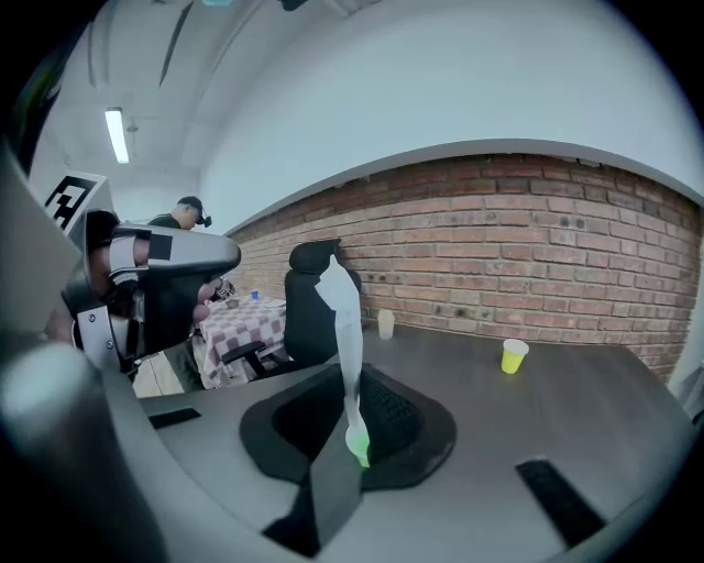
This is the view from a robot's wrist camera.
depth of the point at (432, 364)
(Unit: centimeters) 43.1 cm
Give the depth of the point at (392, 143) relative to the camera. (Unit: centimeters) 46.0 cm
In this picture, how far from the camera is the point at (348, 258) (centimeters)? 81.2 cm
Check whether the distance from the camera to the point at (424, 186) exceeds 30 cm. Yes
